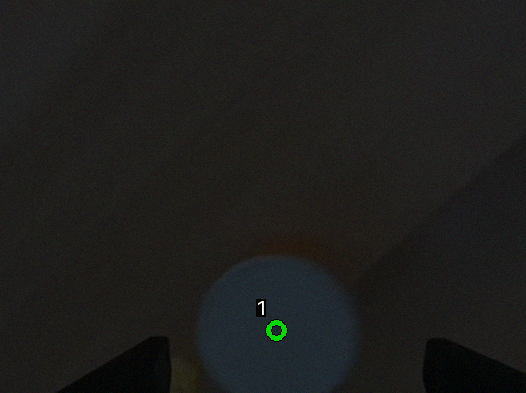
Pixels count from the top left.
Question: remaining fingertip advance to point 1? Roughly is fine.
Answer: Approximately 3 cm.

